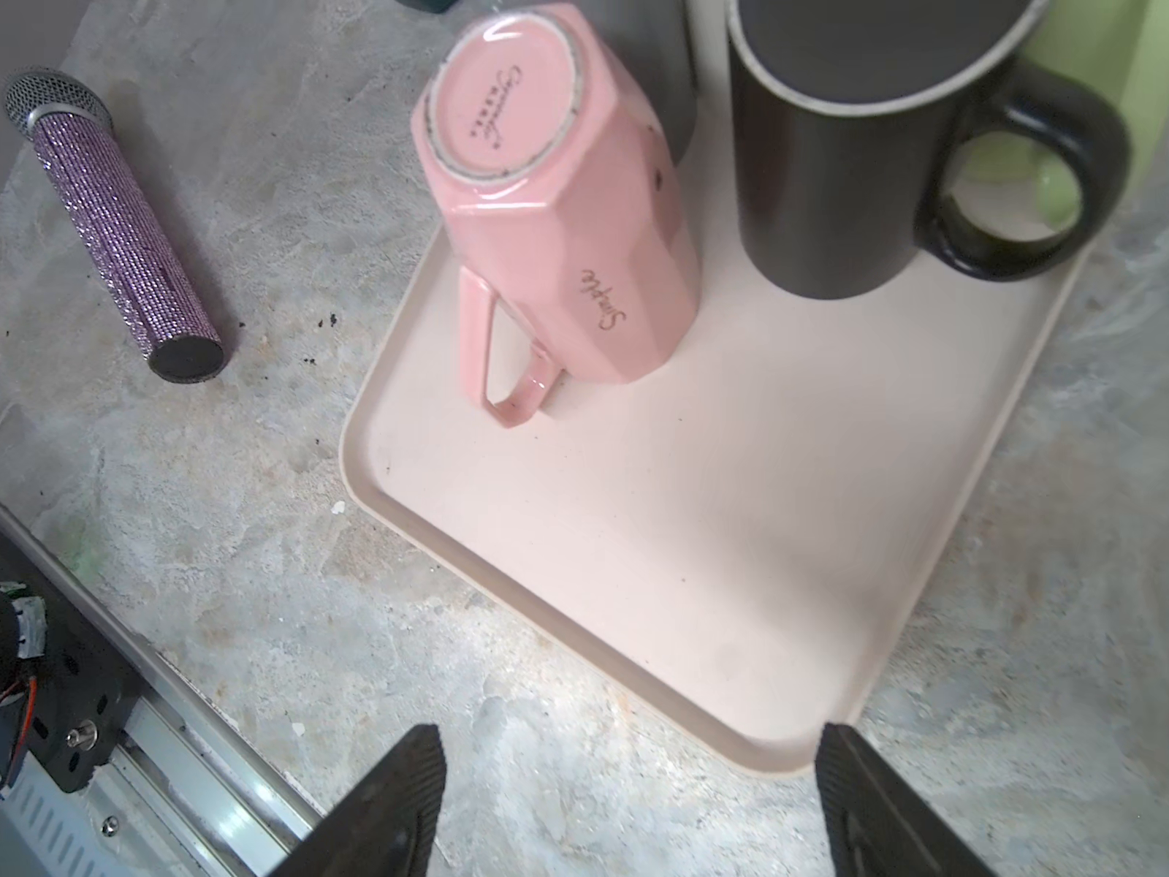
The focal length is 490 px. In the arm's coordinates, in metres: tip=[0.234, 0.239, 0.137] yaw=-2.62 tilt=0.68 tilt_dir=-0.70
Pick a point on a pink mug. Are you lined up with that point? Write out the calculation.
Pink mug: at (537, 129)
Spot straight below the gripper: (696, 646)
Gap right in the picture ~ -0.025 m
Gap up in the picture ~ 0.140 m
Picture right, in the arm's axes = (cos(yaw), sin(yaw)) = (cos(-2.62), sin(-2.62)) = (-0.867, -0.498)
Picture up, in the arm's axes = (-sin(yaw), cos(yaw)) = (0.498, -0.867)
Move = gap right * picture right + gap up * picture up = -0.025 * (-0.867, -0.498) + 0.140 * (0.498, -0.867) = (0.091, -0.109) m
New position = tip + move = (0.234, 0.239) + (0.091, -0.109) = (0.325, 0.130) m
Distance to move = sqrt(0.091**2 + (-0.109)**2) = 0.142 m
Lined up (within 0.02 m)? 0.142 >= 0.02, so no
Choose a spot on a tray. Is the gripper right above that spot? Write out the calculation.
Tray: at (712, 519)
Spot straight below the gripper: (696, 646)
Gap right in the picture ~ 0.008 m
Gap up in the picture ~ 0.051 m
Picture right, in the arm's axes = (cos(yaw), sin(yaw)) = (cos(-2.62), sin(-2.62)) = (-0.867, -0.498)
Picture up, in the arm's axes = (-sin(yaw), cos(yaw)) = (0.498, -0.867)
Move = gap right * picture right + gap up * picture up = 0.008 * (-0.867, -0.498) + 0.051 * (0.498, -0.867) = (0.018, -0.048) m
New position = tip + move = (0.234, 0.239) + (0.018, -0.048) = (0.252, 0.191) m
Distance to move = sqrt(0.018**2 + (-0.048)**2) = 0.051 m
Lined up (within 0.02 m)? 0.051 >= 0.02, so no
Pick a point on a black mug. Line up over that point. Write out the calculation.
Black mug: at (868, 86)
Spot straight below the gripper: (696, 646)
Gap right in the picture ~ 0.059 m
Gap up in the picture ~ 0.144 m
Picture right, in the arm's axes = (cos(yaw), sin(yaw)) = (cos(-2.62), sin(-2.62)) = (-0.867, -0.498)
Picture up, in the arm's axes = (-sin(yaw), cos(yaw)) = (0.498, -0.867)
Move = gap right * picture right + gap up * picture up = 0.059 * (-0.867, -0.498) + 0.144 * (0.498, -0.867) = (0.021, -0.154) m
New position = tip + move = (0.234, 0.239) + (0.021, -0.154) = (0.255, 0.085) m
Distance to move = sqrt(0.021**2 + (-0.154)**2) = 0.155 m
Already lined up (within 0.02 m)? 0.155 >= 0.02, so no
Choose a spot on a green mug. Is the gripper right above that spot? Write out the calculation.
Green mug: at (1121, 47)
Spot straight below the gripper: (696, 646)
Gap right in the picture ~ 0.130 m
Gap up in the picture ~ 0.166 m
Picture right, in the arm's axes = (cos(yaw), sin(yaw)) = (cos(-2.62), sin(-2.62)) = (-0.867, -0.498)
Picture up, in the arm's axes = (-sin(yaw), cos(yaw)) = (0.498, -0.867)
Move = gap right * picture right + gap up * picture up = 0.130 * (-0.867, -0.498) + 0.166 * (0.498, -0.867) = (-0.030, -0.209) m
New position = tip + move = (0.234, 0.239) + (-0.030, -0.209) = (0.204, 0.030) m
Distance to move = sqrt((-0.030)**2 + (-0.209)**2) = 0.211 m
Lined up (within 0.02 m)? 0.211 >= 0.02, so no
